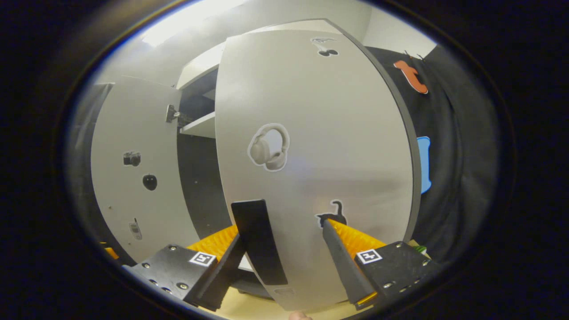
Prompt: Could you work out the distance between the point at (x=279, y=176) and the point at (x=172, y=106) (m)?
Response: about 0.376 m

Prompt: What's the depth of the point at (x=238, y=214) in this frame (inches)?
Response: about 4.7 in

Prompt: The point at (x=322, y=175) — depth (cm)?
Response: about 15.3 cm

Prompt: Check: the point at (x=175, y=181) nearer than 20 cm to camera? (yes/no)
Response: no

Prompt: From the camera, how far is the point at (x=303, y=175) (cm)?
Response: about 15.7 cm

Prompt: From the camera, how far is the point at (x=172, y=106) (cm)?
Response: about 27.0 cm

